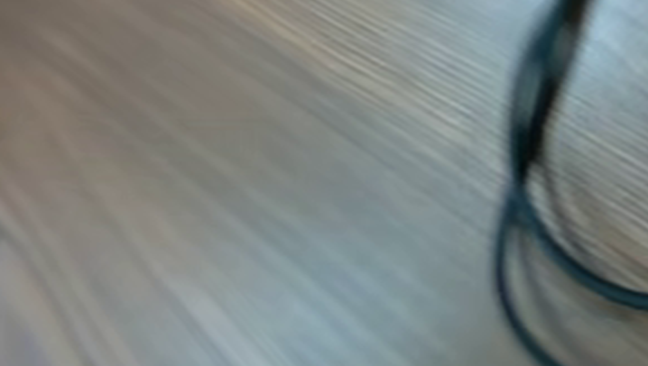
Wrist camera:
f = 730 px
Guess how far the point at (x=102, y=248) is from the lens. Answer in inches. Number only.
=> 18.5
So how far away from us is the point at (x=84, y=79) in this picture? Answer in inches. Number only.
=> 19.2
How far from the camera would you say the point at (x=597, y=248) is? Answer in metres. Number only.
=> 0.240
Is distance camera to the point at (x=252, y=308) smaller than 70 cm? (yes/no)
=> yes
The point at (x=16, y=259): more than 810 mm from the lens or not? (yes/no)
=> no
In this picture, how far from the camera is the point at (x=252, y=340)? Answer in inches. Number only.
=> 14.5
